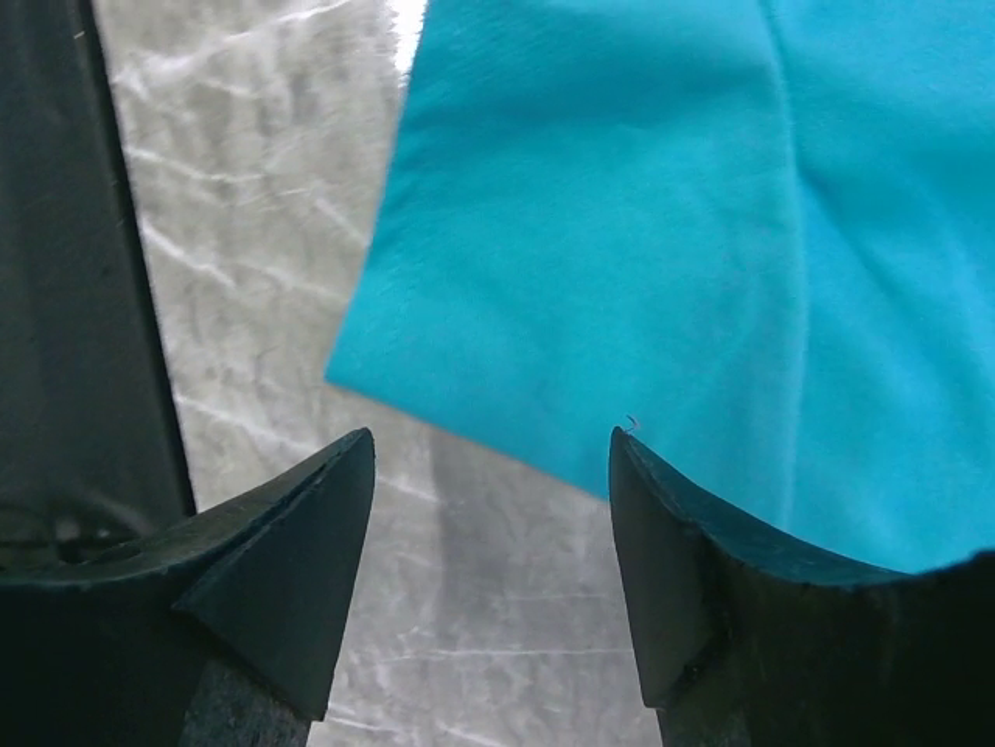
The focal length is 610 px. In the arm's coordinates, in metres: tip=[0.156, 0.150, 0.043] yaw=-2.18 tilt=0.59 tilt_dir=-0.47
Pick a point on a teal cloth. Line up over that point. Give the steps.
Teal cloth: pixel (703, 218)
Spot straight below the gripper: (503, 399)
Gap right in the image ≈ 0.052 m
Gap up in the image ≈ 0.052 m
Image right, in the arm's axes = (cos(yaw), sin(yaw)) = (cos(-2.18), sin(-2.18)) = (-0.572, -0.820)
Image up, in the arm's axes = (-sin(yaw), cos(yaw)) = (0.820, -0.572)
Move = gap right × image right + gap up × image up = 0.052 × (-0.572, -0.820) + 0.052 × (0.820, -0.572) = (0.013, -0.072) m
Goal = tip + move = (0.156, 0.150) + (0.013, -0.072) = (0.169, 0.078) m
Length of the move = √(0.013² + (-0.072)²) = 0.073 m
Lined up before the move (within 0.02 m)? 0.073 ≥ 0.02, so no
